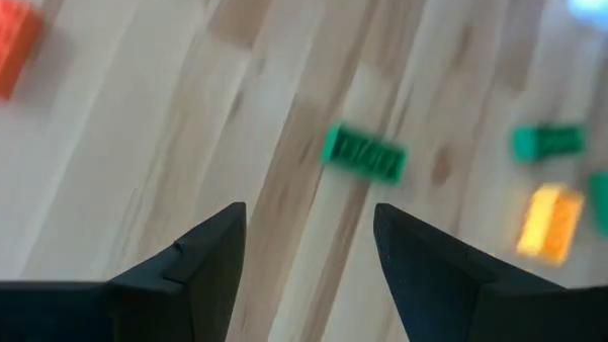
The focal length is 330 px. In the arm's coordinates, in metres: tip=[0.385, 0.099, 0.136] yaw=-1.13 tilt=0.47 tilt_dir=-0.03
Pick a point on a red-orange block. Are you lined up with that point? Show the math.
Red-orange block: at (2, 22)
Where the gripper would land: (256, 199)
Gap right in the image ≈ -0.163 m
Gap up in the image ≈ 0.112 m
Image right, in the arm's axes = (cos(yaw), sin(yaw)) = (cos(-1.13), sin(-1.13)) = (0.427, -0.904)
Image up, in the arm's axes = (-sin(yaw), cos(yaw)) = (0.904, 0.427)
Move = gap right × image right + gap up × image up = -0.163 × (0.427, -0.904) + 0.112 × (0.904, 0.427) = (0.032, 0.195) m
New position = tip + move = (0.385, 0.099) + (0.032, 0.195) = (0.417, 0.294) m
Length of the move = √(0.032² + 0.195²) = 0.198 m
Lined up (within 0.02 m)? 0.198 ≥ 0.02, so no
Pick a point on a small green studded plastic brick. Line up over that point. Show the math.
Small green studded plastic brick: at (357, 151)
Where the gripper would land: (256, 199)
Gap right in the image ≈ 0.077 m
Gap up in the image ≈ 0.039 m
Image right, in the arm's axes = (cos(yaw), sin(yaw)) = (cos(-1.13), sin(-1.13)) = (0.427, -0.904)
Image up, in the arm's axes = (-sin(yaw), cos(yaw)) = (0.904, 0.427)
Move = gap right × image right + gap up × image up = 0.077 × (0.427, -0.904) + 0.039 × (0.904, 0.427) = (0.068, -0.053) m
New position = tip + move = (0.385, 0.099) + (0.068, -0.053) = (0.453, 0.046) m
Length of the move = √(0.068² + (-0.053)²) = 0.086 m
Already lined up (within 0.02 m)? 0.086 ≥ 0.02, so no
